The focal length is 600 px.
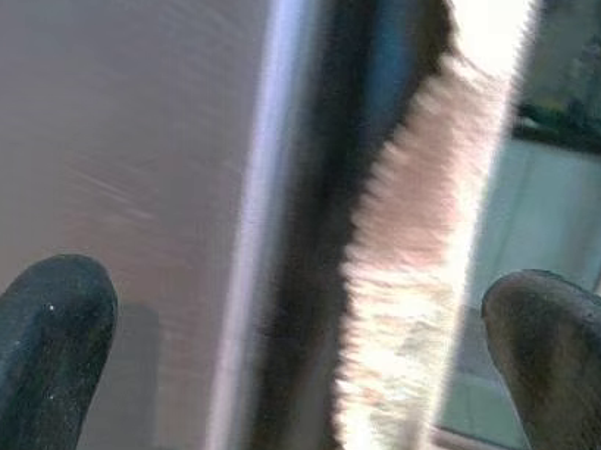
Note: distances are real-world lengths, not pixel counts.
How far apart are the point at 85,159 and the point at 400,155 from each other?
0.064 m

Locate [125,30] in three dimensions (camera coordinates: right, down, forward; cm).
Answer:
(-3.3, -3.6, 11.0)

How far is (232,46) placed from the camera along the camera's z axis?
109 millimetres

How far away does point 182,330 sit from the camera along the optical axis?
5.29 inches

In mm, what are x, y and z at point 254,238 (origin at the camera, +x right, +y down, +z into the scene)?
(-9, 3, 117)

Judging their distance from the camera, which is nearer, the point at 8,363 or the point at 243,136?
the point at 8,363

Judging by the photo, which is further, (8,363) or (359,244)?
(359,244)

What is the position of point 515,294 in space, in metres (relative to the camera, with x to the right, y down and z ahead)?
(0.035, 0.011, 0.100)

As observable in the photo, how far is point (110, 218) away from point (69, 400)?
0.175 ft

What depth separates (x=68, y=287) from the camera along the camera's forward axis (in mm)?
82

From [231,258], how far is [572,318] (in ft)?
0.220

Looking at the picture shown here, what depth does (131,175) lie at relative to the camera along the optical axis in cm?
12.1

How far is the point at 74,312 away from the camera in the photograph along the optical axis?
79mm

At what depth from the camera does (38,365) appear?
6.7 centimetres

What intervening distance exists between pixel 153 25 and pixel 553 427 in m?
0.092

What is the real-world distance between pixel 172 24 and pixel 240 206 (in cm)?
3.7

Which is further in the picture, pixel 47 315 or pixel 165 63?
pixel 165 63

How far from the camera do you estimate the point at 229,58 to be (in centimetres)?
10.9

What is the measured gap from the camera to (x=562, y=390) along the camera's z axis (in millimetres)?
82

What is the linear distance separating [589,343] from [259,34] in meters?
0.073

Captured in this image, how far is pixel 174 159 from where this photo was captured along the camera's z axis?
119mm
